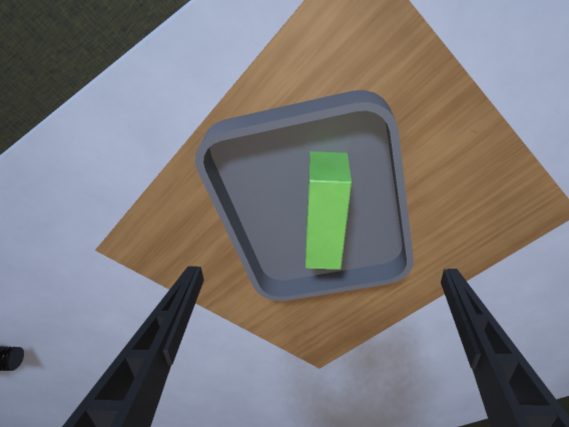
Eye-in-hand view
<question>would 29 cm of forward travel leave the gripper short of the block
Yes or no?</question>
<answer>No.</answer>
<question>would 10 cm of forward travel leave the gripper short of the tray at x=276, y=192
Yes or no?</question>
<answer>Yes.</answer>
<question>would 10 cm of forward travel leave the gripper short of the spot at x=510, y=199
Yes or no?</question>
<answer>Yes.</answer>
<question>would 10 cm of forward travel leave the gripper short of the spot at x=112, y=178
Yes or no?</question>
<answer>Yes.</answer>
<question>would 30 cm of forward travel leave the gripper short of the spot at x=31, y=150
Yes or no?</question>
<answer>No.</answer>
<question>To get my fingers lined up with the spot at x=510, y=199, which way and how far do I move sideways?</question>
<answer>Best guess: 16.5 cm to the right.</answer>
<question>Is the tray right of the gripper or left of it?</question>
<answer>The answer is left.</answer>
<question>Left of the end effector or right of it, where's the spot at x=112, y=178?</question>
<answer>My answer: left.</answer>
